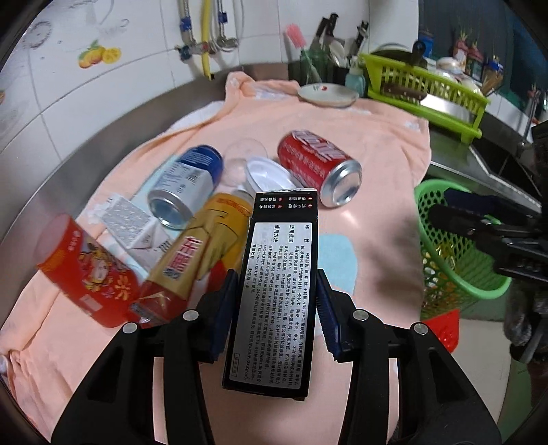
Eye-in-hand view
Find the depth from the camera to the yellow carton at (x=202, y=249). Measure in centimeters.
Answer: 15cm
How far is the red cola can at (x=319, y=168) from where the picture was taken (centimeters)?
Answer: 22cm
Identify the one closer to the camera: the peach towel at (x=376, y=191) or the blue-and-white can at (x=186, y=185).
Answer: The blue-and-white can
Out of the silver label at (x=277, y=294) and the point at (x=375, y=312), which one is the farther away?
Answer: The point at (x=375, y=312)
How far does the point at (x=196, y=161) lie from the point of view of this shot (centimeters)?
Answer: 25cm
